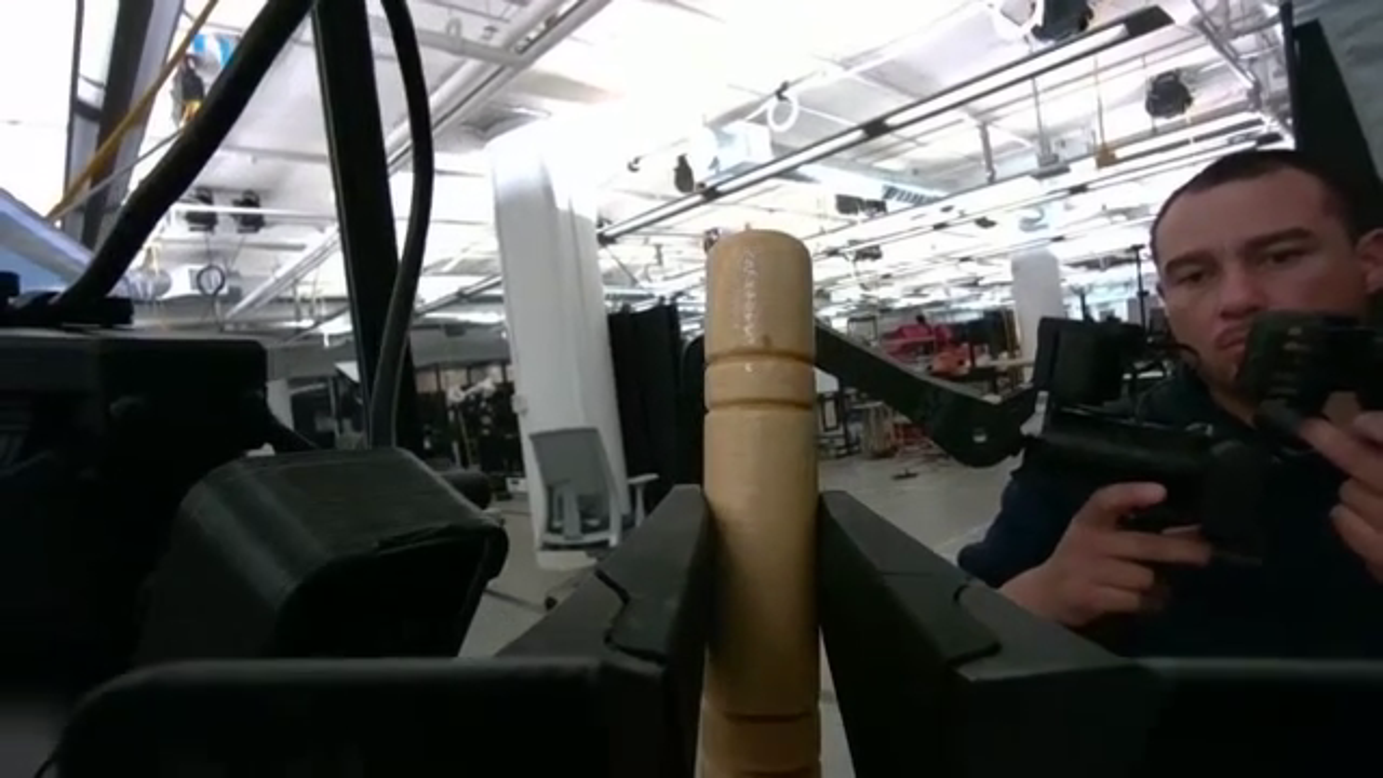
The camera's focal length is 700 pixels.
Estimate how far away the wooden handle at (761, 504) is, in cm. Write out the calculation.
Physical size ≈ 1.5 cm
Edge pixels: (709, 504), (815, 504)
Size in pixels = 815 − 709 = 106 px
Depth = focal length × physical size ÷ size in pixels = 700 × 1.5 ÷ 106 = 9.9 cm
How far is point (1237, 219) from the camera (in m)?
0.547
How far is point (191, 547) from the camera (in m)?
0.119
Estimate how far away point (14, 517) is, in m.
0.126
